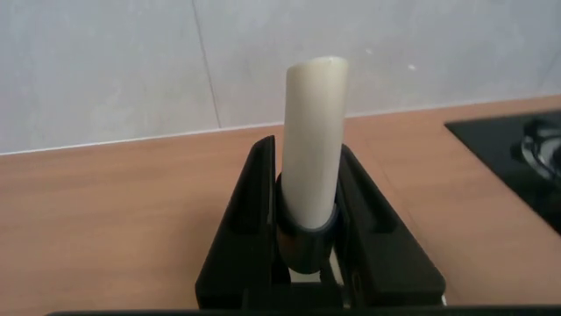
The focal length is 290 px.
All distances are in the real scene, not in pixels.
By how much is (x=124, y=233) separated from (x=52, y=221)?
13.3cm

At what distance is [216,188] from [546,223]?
0.565m

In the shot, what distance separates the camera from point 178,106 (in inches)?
25.92

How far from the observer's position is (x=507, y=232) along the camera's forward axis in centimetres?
44.9

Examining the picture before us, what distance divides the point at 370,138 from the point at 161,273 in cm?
49.3

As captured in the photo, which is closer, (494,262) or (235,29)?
(494,262)

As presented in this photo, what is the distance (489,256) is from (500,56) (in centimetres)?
54.4

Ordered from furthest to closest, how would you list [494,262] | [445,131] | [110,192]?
[445,131] > [110,192] > [494,262]

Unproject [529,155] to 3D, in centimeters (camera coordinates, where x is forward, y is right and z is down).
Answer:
(58.7, 52.2, -1.0)

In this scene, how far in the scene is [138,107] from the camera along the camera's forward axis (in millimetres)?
645

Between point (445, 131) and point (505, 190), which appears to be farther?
point (445, 131)

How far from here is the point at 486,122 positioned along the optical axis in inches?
27.12

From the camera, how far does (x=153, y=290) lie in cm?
37.5

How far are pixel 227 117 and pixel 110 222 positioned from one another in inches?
13.63

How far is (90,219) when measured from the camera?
18.34 inches

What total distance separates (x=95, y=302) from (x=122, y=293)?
3.3 cm

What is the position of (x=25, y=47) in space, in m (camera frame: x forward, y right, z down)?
(0.532, -0.489, -0.216)

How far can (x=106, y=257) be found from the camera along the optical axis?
411mm

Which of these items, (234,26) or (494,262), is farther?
(234,26)

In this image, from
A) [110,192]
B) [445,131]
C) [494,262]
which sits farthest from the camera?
[445,131]

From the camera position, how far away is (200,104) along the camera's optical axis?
0.664 meters

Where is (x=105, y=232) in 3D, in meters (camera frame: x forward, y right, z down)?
(0.445, -0.280, 0.113)

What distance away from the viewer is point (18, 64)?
54.8cm
